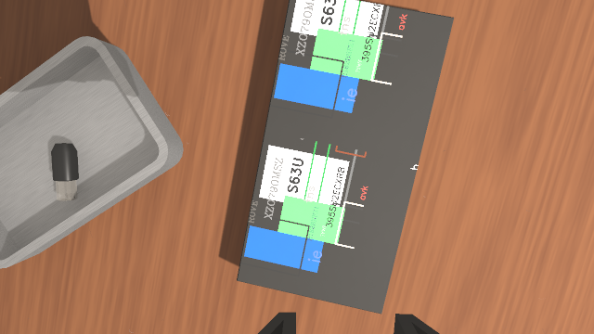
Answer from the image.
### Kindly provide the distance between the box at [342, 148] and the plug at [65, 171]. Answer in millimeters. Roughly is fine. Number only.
202

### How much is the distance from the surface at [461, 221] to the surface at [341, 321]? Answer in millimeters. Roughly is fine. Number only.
118

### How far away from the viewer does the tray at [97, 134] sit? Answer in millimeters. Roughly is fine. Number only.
267

